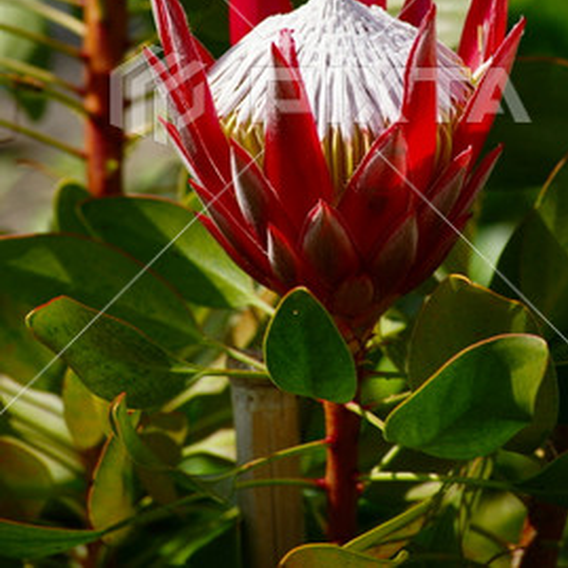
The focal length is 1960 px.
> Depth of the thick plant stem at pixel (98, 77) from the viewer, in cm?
76.8
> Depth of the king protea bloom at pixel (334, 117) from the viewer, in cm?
55.9
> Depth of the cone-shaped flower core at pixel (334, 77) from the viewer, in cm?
56.2
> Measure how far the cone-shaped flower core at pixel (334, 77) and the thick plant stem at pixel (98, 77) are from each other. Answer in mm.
227
